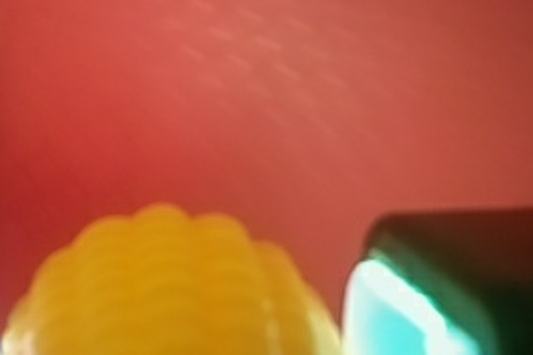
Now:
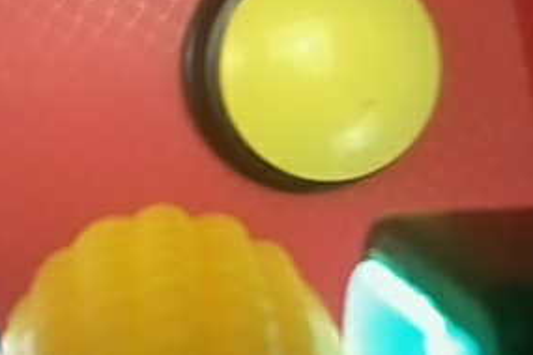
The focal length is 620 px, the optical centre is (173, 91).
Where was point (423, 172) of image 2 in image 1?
out of view
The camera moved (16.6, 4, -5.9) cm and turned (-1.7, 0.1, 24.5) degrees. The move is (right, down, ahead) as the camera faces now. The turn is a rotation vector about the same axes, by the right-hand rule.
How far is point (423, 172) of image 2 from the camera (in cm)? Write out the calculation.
Match in image 1: out of view, so can't triangulate
Depth ≈ 22.9 cm
